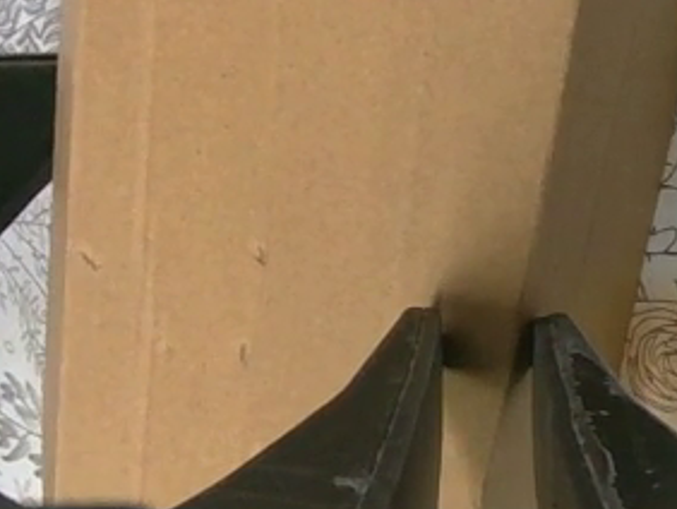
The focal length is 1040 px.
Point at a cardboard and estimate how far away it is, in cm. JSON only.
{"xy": [378, 18], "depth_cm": 14.5}
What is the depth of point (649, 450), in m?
0.094
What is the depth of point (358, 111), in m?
0.150
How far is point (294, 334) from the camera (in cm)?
16.4
